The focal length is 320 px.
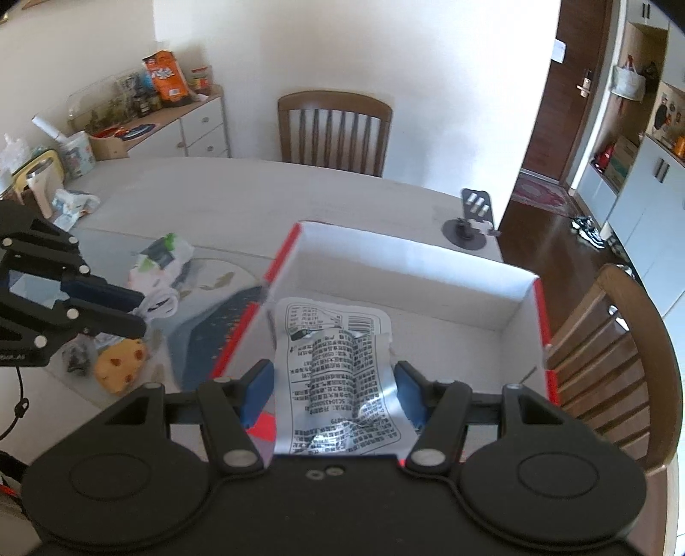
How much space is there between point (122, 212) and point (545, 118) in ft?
9.138

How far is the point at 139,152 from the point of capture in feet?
2.325

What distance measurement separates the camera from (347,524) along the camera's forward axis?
0.041 m

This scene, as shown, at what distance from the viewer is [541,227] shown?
5.196 feet

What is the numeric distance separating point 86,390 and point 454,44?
4.030ft

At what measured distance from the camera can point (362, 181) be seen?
543mm

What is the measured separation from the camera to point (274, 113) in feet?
3.532

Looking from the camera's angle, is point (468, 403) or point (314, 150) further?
point (314, 150)

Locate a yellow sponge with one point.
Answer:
[120, 364]

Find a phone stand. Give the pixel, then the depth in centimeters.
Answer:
(469, 223), 41.7 centimeters

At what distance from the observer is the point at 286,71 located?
3.046ft

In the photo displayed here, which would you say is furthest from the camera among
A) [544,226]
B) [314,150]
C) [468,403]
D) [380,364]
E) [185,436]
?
[544,226]

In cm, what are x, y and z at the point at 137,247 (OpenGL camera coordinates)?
(-31.6, 8.0, -43.1)

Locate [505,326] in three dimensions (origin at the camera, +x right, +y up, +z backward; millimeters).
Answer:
(199, -35, -328)

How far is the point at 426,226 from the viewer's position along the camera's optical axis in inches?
18.71

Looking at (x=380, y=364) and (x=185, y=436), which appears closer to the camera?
(x=380, y=364)

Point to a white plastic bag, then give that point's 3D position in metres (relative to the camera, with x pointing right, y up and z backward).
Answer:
(164, 256), at (-0.227, 0.054, -0.375)

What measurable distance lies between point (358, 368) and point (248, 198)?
456mm

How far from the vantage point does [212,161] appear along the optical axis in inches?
23.20

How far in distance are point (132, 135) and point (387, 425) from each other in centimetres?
100.6

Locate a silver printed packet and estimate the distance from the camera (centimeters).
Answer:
(338, 377), 12.0 centimeters
